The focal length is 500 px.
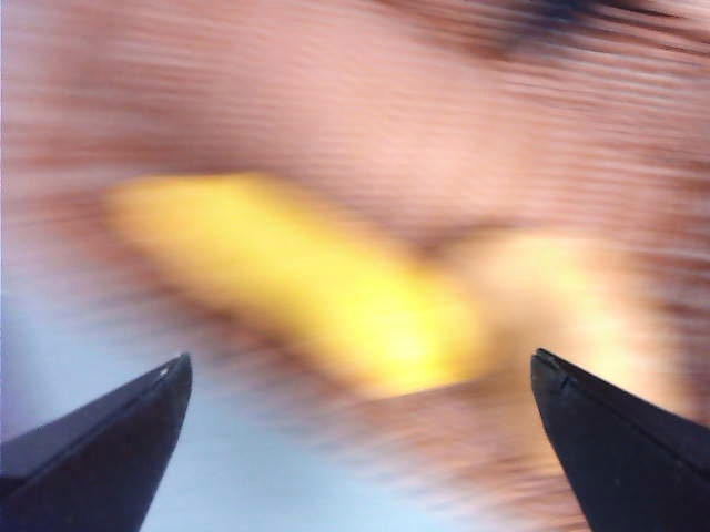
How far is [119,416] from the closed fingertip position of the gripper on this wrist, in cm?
5.9

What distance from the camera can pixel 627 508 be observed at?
3.40 inches

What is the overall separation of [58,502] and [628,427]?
93 millimetres

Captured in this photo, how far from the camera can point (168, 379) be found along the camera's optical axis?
0.368 feet

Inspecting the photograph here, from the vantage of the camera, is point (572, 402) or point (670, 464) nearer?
point (670, 464)

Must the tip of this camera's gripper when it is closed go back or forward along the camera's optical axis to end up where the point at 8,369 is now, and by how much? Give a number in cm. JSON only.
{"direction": "forward", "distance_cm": 16.6}

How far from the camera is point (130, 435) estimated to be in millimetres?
94

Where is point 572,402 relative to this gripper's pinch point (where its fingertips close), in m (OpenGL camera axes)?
(0.044, -0.002, 0.027)

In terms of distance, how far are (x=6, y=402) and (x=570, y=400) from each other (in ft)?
1.050

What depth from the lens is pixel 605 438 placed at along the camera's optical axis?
0.304ft

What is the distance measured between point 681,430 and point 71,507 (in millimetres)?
101

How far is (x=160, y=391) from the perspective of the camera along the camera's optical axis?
0.351 ft

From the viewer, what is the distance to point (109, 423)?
0.092 metres

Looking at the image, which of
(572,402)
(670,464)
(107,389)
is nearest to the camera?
(670,464)

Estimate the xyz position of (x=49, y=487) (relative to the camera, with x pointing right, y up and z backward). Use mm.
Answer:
(-46, -32, -73)

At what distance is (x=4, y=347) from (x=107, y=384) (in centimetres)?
6.7

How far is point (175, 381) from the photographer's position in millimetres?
111

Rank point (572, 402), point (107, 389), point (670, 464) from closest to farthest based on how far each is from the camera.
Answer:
point (670, 464) < point (572, 402) < point (107, 389)

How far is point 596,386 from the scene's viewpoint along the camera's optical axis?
0.104 metres

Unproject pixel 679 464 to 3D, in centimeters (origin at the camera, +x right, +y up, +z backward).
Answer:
(4.9, -3.1, -7.8)

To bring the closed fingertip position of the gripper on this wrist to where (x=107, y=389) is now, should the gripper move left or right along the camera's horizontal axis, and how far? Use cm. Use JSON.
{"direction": "left", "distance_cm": 14.9}

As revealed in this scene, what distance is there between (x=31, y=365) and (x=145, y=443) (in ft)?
0.837

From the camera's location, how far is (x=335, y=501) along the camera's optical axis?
11.14 inches

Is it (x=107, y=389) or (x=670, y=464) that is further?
(x=107, y=389)

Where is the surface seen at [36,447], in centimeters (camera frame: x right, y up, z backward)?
(-5.4, -3.0, -8.4)

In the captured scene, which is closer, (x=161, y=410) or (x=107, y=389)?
(x=161, y=410)

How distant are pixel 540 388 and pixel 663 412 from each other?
2.5 cm
